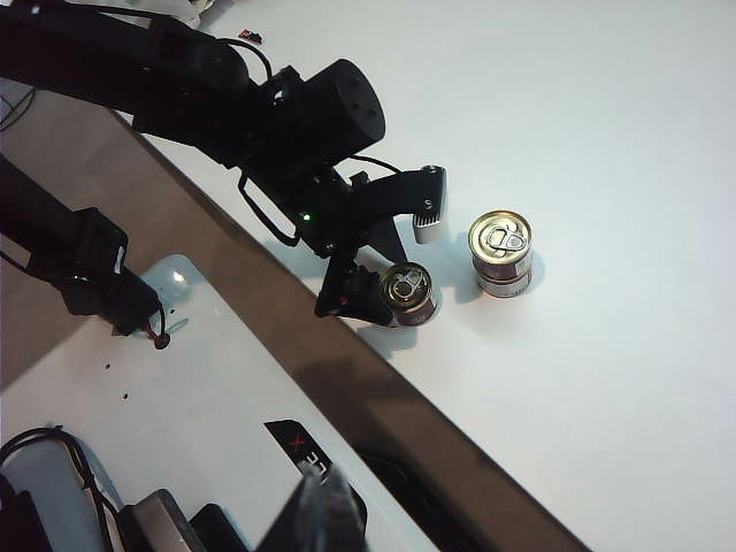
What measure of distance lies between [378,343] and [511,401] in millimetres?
137

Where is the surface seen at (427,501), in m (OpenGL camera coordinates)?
(0.107, -0.462, -1.065)

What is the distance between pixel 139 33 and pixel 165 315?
1.180 feet

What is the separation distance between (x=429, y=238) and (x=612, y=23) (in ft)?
1.396

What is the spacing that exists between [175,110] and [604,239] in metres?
0.394

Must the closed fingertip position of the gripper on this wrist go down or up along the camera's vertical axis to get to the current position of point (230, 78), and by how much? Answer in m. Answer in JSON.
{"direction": "up", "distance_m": 0.169}

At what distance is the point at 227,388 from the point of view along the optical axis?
542 millimetres

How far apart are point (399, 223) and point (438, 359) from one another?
0.166m

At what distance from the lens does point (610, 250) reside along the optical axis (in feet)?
1.638

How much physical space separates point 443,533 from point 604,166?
2.609 feet

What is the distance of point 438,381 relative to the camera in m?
0.484

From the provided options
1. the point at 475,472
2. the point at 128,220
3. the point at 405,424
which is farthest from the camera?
the point at 128,220

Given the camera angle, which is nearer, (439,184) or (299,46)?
(439,184)

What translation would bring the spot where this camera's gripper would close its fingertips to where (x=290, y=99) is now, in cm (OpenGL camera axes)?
(-4.9, 15.8, -26.8)

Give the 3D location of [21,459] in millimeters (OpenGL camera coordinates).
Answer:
(-373, -195, -552)

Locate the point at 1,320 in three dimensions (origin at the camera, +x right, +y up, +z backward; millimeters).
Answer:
(-1216, -150, -1710)

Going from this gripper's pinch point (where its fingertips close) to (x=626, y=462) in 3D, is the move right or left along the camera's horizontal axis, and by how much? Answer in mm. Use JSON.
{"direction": "right", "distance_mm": 206}

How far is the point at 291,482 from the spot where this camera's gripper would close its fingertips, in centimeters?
41.6

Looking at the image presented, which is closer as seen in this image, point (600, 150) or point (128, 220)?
point (600, 150)

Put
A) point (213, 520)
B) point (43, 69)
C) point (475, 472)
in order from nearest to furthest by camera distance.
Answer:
point (43, 69), point (213, 520), point (475, 472)

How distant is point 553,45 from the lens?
25.38 inches

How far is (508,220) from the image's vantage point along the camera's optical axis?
18.27 inches

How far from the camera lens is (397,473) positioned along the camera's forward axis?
1.084 metres

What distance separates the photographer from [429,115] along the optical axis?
0.648 meters

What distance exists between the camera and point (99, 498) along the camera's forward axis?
19.16 inches

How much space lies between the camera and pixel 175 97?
342 mm

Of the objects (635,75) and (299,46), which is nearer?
(635,75)
